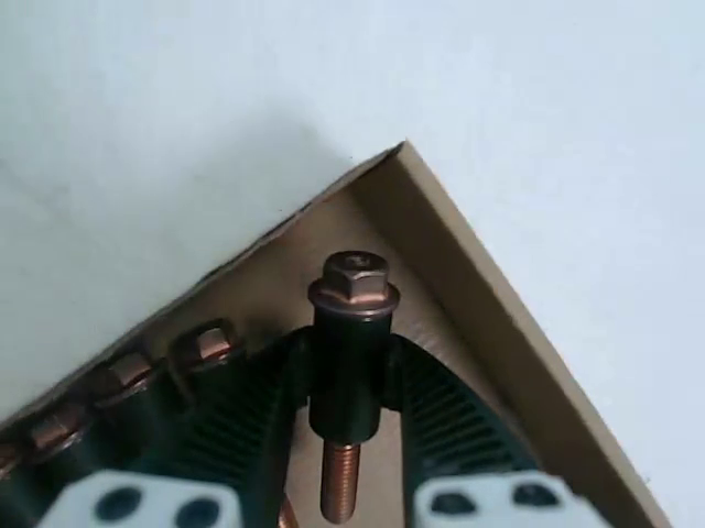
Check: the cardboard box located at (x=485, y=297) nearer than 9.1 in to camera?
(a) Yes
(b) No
(a)
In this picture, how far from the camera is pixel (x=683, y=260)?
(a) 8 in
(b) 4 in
(a)
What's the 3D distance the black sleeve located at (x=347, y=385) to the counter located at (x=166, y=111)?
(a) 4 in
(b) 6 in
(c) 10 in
(a)
